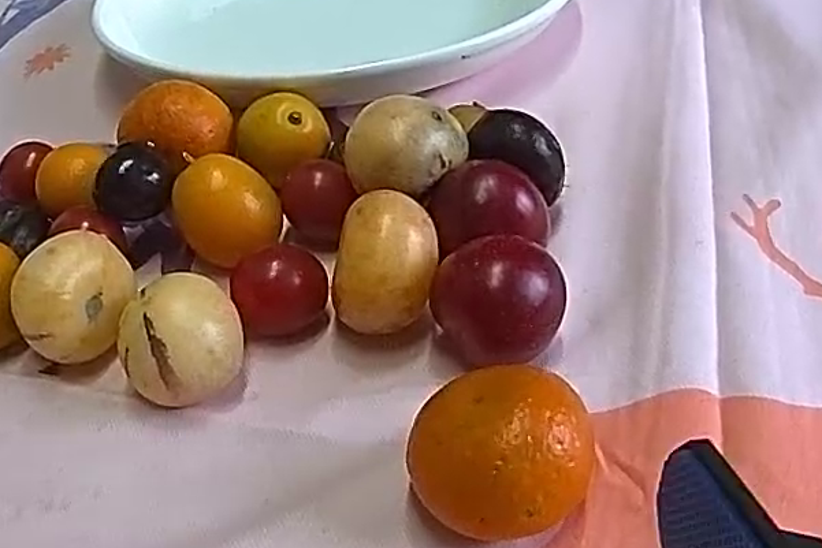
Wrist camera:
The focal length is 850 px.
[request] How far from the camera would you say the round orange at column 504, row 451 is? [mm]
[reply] 179 mm
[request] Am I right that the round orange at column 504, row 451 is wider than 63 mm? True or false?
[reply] false
